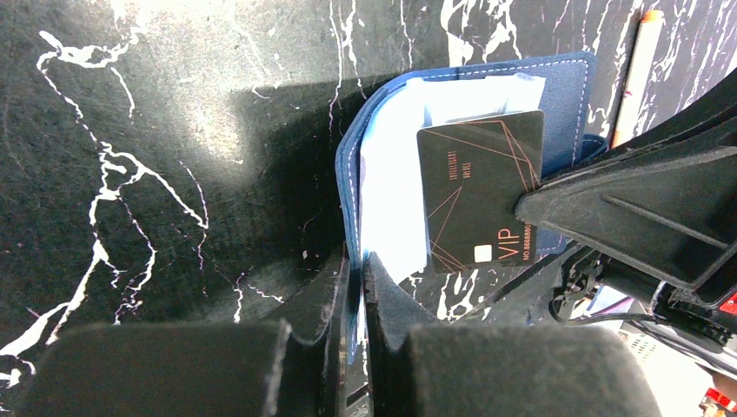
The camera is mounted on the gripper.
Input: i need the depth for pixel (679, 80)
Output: 38.4 cm
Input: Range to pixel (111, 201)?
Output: 11.2 cm
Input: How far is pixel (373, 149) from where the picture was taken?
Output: 13.4 cm
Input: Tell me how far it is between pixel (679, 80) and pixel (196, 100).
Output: 47.6 cm
